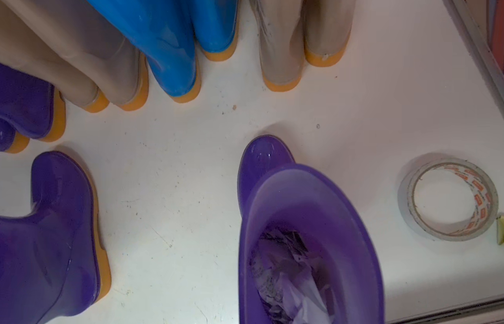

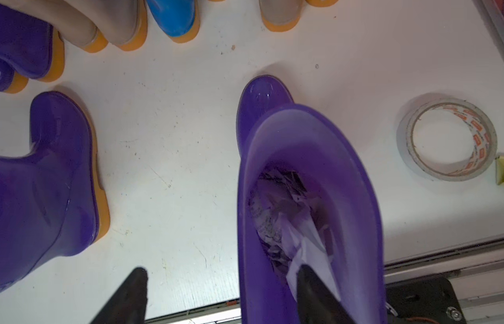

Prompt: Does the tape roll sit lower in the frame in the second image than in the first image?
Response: no

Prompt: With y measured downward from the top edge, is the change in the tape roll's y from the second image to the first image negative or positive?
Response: positive

